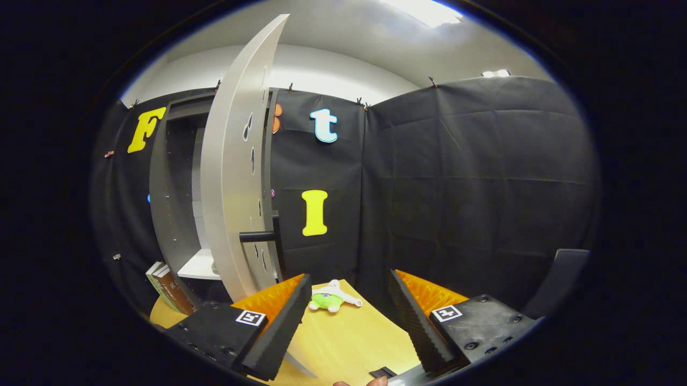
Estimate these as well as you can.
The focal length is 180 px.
1. Say the depth of the surface at (197, 212). Use inches. Just the number.
21.3
